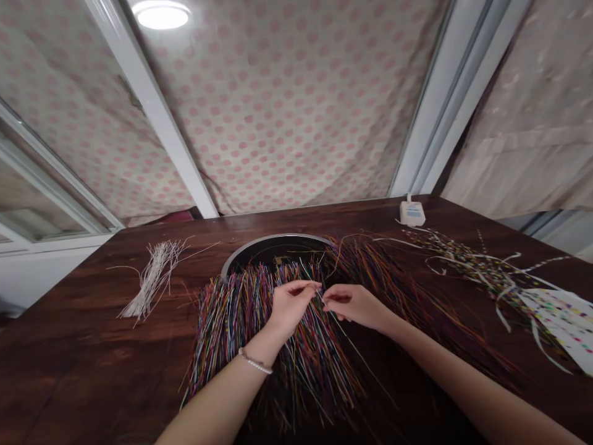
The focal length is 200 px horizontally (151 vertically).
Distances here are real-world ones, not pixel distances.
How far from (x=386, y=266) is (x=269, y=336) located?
12.25 inches

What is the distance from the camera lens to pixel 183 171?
23.13 inches

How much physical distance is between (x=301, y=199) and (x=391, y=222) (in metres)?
0.35

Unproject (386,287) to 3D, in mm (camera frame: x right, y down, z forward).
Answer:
(172, 167, 401)

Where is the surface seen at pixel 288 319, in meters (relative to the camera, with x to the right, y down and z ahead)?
(-0.013, 0.188, 0.283)

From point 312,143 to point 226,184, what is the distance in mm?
352

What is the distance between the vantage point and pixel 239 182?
70.2 cm

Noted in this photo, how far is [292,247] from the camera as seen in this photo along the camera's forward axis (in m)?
0.53

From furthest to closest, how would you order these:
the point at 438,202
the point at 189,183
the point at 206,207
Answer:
the point at 438,202, the point at 206,207, the point at 189,183

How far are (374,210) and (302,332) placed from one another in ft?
1.84

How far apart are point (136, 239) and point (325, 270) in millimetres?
623

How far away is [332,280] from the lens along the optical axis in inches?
17.18

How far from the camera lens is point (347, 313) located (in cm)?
30.8

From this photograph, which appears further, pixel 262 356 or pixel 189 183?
pixel 189 183

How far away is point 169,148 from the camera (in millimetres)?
533

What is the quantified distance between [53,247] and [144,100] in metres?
0.89

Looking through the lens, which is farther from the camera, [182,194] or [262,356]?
[182,194]

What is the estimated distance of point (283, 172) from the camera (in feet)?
2.38

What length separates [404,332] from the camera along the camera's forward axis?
0.28 m

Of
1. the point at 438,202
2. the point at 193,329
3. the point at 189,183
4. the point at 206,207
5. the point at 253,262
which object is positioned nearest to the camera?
the point at 193,329

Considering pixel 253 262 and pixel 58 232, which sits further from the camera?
pixel 58 232

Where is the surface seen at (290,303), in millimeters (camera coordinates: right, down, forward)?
(-10, 165, 299)

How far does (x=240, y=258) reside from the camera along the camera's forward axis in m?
0.49
